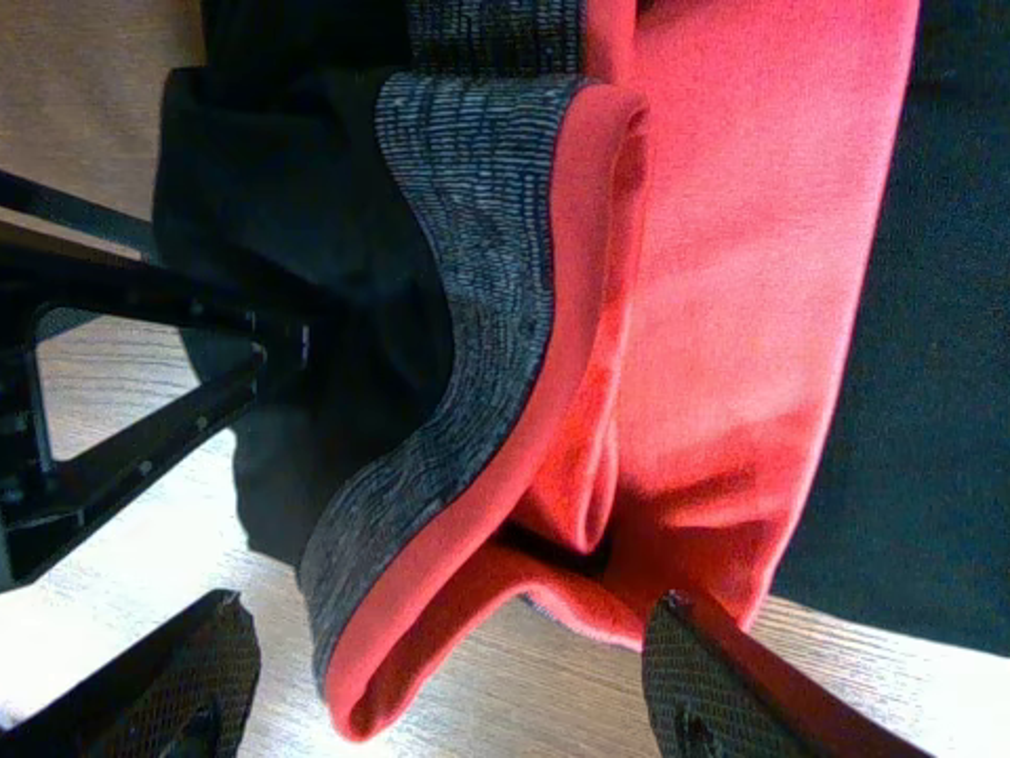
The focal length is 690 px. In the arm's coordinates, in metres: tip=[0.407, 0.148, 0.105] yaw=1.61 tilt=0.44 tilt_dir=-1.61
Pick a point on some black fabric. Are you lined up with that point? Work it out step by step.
Black fabric: at (912, 559)
Going straight down, the gripper lands at: (511, 528)
Error right in the picture ≈ 0.070 m
Error up in the picture ≈ -0.023 m
Picture right, in the arm's axes = (cos(yaw), sin(yaw)) = (cos(1.61), sin(1.61)) = (-0.039, 0.999)
Picture up, in the arm's axes = (-sin(yaw), cos(yaw)) = (-0.999, -0.039)
Move = error right × picture right + error up × picture up = 0.070 × (-0.039, 0.999) + (-0.023) × (-0.999, -0.039) = (0.020, 0.071) m
New position = tip + move = (0.407, 0.148) + (0.020, 0.071) = (0.427, 0.219) m
Distance to move = √(0.020² + 0.071²) = 0.074 m
Lined up (within 0.02 m)? 0.074 ≥ 0.02, so no
